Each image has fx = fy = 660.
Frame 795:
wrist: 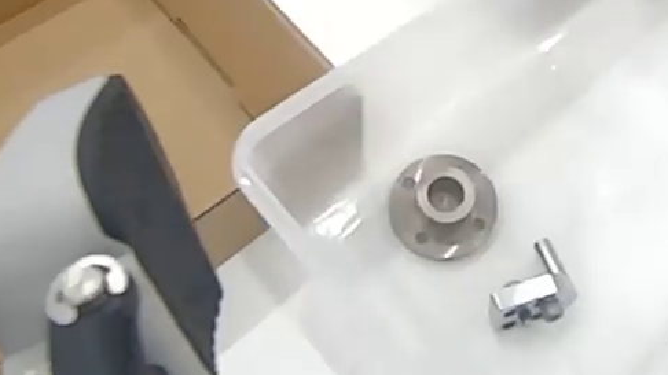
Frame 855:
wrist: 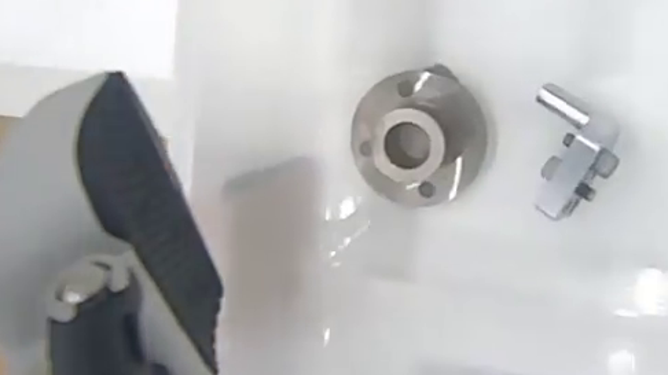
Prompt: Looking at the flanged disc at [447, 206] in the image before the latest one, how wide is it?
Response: Side to side, the width of the flanged disc at [447, 206] in the image before the latest one is about 0.057 m.

